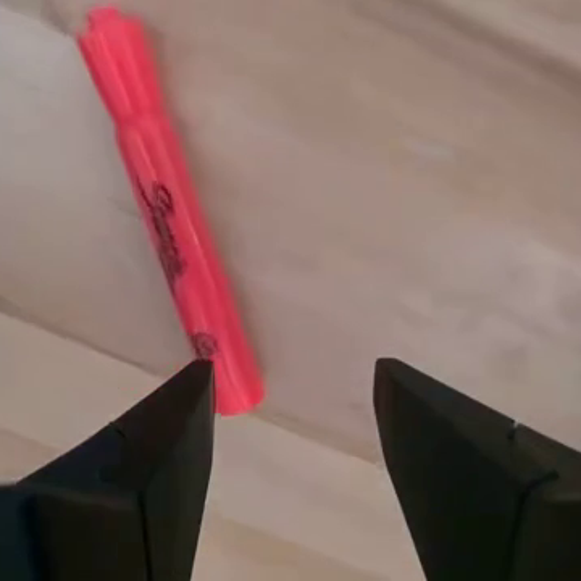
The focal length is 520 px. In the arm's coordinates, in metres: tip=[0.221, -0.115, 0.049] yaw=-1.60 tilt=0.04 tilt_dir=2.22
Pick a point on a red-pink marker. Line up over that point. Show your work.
Red-pink marker: pixel (112, 41)
Going straight down, the gripper lands at: (289, 282)
Error right in the image ≈ -0.049 m
Error up in the image ≈ 0.070 m
Image right, in the arm's axes = (cos(yaw), sin(yaw)) = (cos(-1.60), sin(-1.60)) = (-0.029, -1.000)
Image up, in the arm's axes = (-sin(yaw), cos(yaw)) = (1.000, -0.029)
Move = error right · image right + error up · image up = -0.049 · (-0.029, -1.000) + 0.070 · (1.000, -0.029) = (0.071, 0.047) m
Goal = tip + move = (0.221, -0.115) + (0.071, 0.047) = (0.292, -0.068) m
Length of the move = √(0.071² + 0.047²) = 0.085 m
Lined up to begin with (within 0.02 m)? 0.085 ≥ 0.02, so no
